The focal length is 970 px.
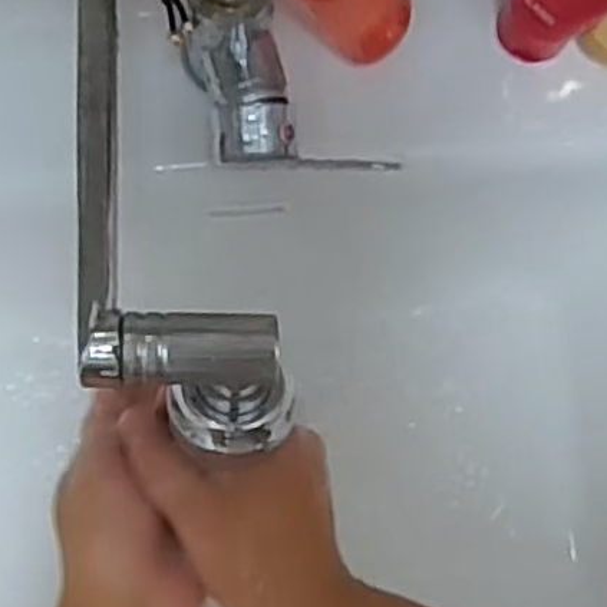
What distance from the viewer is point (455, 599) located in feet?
1.963

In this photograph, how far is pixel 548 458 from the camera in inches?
23.59

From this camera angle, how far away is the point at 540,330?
1.983 ft

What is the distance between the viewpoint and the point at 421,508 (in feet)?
2.010

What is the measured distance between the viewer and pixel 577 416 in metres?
0.595

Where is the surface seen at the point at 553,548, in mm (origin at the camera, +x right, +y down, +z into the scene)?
(150, 149, 589)

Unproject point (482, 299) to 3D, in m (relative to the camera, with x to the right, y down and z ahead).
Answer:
(0.110, -0.001, 0.615)

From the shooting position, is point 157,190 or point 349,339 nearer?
point 157,190

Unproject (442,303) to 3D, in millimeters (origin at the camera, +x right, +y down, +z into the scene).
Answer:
(86, 1, 620)

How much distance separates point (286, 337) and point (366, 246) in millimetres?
75

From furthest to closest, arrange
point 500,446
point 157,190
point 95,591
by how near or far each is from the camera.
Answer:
point 500,446 > point 157,190 > point 95,591

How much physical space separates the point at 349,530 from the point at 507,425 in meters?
0.118

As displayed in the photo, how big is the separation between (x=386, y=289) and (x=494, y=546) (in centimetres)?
17.2

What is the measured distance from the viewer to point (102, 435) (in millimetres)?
411

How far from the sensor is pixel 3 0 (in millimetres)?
534

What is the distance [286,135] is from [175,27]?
0.069 metres

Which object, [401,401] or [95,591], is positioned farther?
[401,401]

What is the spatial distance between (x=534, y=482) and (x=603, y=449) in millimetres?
45

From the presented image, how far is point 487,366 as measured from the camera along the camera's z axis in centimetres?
61.4

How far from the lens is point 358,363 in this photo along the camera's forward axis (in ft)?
2.037

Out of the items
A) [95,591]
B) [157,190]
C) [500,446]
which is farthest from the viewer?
[500,446]

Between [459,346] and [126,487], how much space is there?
285 mm

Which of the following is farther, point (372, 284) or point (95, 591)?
point (372, 284)
